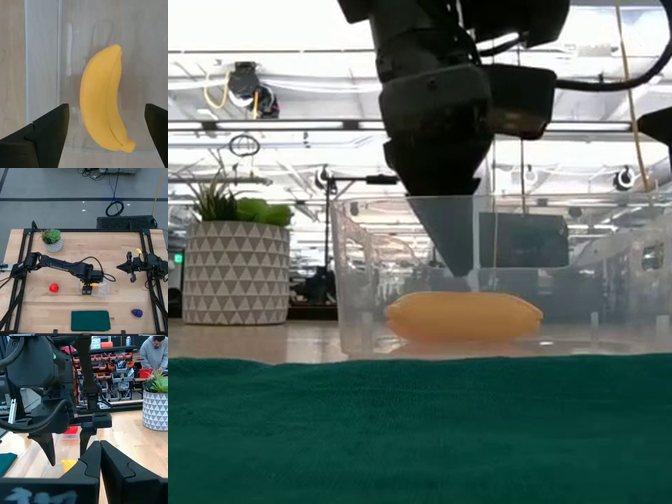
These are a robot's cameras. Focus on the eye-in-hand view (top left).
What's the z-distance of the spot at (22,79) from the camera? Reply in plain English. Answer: I'd say 15.6 cm.
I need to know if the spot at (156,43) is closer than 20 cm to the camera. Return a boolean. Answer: True
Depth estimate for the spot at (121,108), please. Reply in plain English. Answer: Looks like 15.1 cm.
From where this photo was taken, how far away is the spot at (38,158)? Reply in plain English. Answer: It's 6.3 cm away.
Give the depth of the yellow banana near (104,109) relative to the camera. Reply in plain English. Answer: It's 11.5 cm away.
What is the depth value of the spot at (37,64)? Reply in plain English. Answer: About 15.2 cm.
